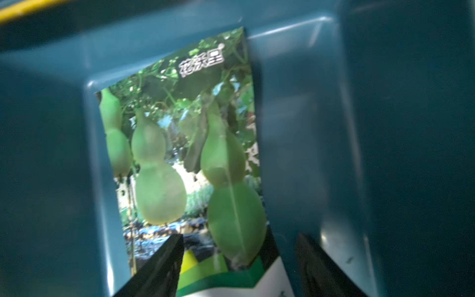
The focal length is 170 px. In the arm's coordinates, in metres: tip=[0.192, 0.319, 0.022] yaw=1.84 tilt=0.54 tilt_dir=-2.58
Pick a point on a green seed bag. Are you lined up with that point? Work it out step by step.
Green seed bag: at (179, 154)
Where the gripper would land: (241, 233)
Offset right in the picture ~ -0.037 m
Offset up in the picture ~ 0.047 m
Picture right, in the arm's axes = (cos(yaw), sin(yaw)) = (cos(1.84), sin(1.84)) = (-0.266, 0.964)
Picture up, in the arm's axes = (-sin(yaw), cos(yaw)) = (-0.964, -0.266)
Move = offset right * picture right + offset up * picture up = -0.037 * (-0.266, 0.964) + 0.047 * (-0.964, -0.266) = (-0.035, -0.048) m
Goal = tip + move = (0.192, 0.319) + (-0.035, -0.048) = (0.157, 0.271) m
Length of the move = sqrt((-0.035)**2 + (-0.048)**2) = 0.059 m
Lined up (within 0.02 m)? 0.059 >= 0.02, so no
